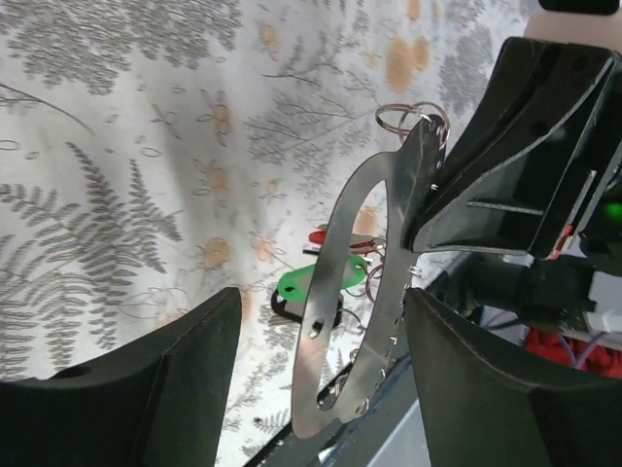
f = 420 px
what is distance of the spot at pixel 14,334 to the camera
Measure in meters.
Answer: Its depth is about 0.180 m.
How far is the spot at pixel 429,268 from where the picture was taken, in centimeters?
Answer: I'd say 46.4 cm.
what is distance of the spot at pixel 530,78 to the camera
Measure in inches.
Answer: Its depth is about 7.7 in.
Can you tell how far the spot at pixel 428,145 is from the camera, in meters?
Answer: Somewhere near 0.171 m.
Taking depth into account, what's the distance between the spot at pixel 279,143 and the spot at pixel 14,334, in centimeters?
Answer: They're about 17.4 cm apart.
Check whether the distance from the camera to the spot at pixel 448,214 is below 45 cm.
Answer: yes
